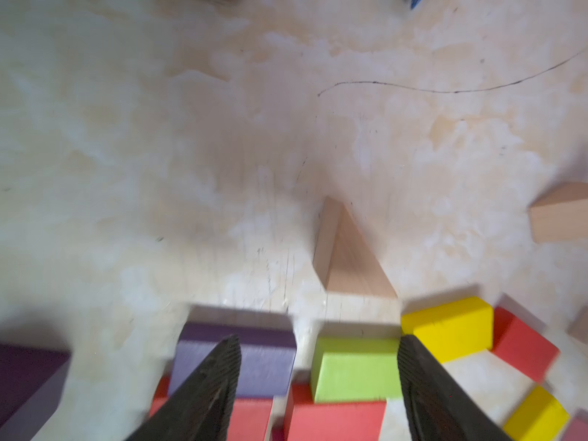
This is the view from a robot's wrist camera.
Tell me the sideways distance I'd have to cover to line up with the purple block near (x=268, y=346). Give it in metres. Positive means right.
-0.025
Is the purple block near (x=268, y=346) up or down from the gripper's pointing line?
down
